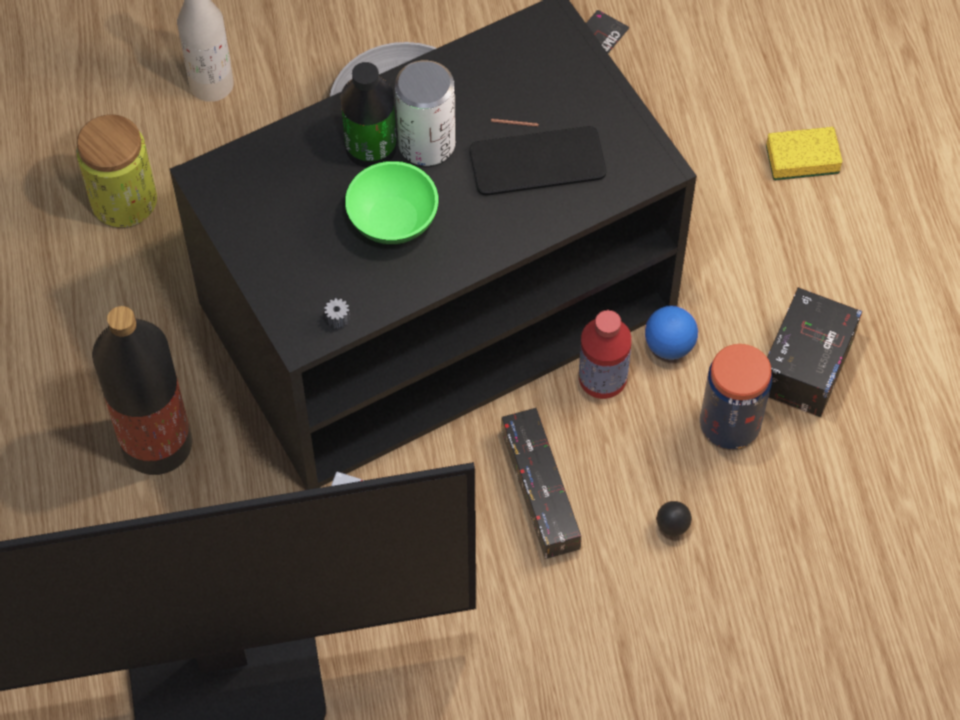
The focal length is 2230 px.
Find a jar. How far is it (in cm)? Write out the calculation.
Pixel: (735, 396)
Opposite edges: (705, 389), (766, 403)
Apparent size = sqrt((766 - 705)**2 + (403 - 389)**2) = 63 px
Actual size ~ 7.5 cm
Distance from the camera = focal length * actual size / apparent size = 2230 * 7.5 / 63 = 265.5 cm
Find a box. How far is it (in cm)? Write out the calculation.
Pixel: (541, 483)
Opposite edges: (517, 412), (565, 553)
Apparent size = sqrt((565 - 517)**2 + (553 - 412)**2) = 149 px
Actual size ~ 18.7 cm
Distance from the camera = focal length * actual size / apparent size = 2230 * 18.7 / 149 = 279.9 cm
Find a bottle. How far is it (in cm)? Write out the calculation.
Pixel: (142, 393)
Opposite edges: (105, 399), (177, 380)
Apparent size = sqrt((177 - 105)**2 + (399 - 380)**2) = 74 px
Actual size ~ 8.5 cm
Distance from the camera = focal length * actual size / apparent size = 2230 * 8.5 / 74 = 256.1 cm
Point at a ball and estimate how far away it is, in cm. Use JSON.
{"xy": [674, 518], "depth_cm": 266.2}
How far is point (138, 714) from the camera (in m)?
2.578
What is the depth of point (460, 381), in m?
2.784
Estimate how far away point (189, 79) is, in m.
2.984
